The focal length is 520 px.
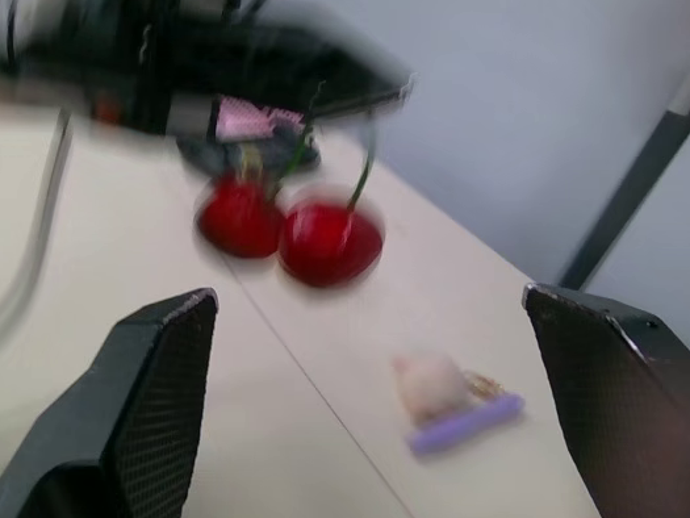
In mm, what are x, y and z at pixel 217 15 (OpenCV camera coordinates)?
(-38, -73, 152)

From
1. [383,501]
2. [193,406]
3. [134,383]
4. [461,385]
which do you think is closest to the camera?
[134,383]

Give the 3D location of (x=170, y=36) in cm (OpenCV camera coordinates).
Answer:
(-5.3, -6.7, 15.3)

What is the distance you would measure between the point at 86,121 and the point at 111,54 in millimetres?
27

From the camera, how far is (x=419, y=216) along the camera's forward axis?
0.74 meters

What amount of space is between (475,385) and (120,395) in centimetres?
40.9

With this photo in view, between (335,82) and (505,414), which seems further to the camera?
(505,414)

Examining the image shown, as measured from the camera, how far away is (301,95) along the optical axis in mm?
139

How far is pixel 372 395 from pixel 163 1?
0.33 m

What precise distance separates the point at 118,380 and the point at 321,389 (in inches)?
13.71

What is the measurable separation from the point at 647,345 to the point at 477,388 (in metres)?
0.39

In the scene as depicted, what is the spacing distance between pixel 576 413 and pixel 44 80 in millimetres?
174

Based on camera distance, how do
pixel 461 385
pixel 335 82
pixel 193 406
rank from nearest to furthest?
pixel 193 406
pixel 335 82
pixel 461 385

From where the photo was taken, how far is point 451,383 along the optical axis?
16.07 inches

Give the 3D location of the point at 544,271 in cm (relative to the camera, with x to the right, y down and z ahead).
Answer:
(31.1, 2.0, 81.2)

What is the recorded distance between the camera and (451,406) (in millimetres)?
401

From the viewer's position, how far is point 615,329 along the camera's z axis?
0.08 m

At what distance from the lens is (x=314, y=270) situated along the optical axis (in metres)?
0.14

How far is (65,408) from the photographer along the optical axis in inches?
2.41

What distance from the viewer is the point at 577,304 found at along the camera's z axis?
86 millimetres

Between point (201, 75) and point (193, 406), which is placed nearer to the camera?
point (193, 406)

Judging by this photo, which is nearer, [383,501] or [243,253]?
[243,253]

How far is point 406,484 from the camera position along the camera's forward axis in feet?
1.15
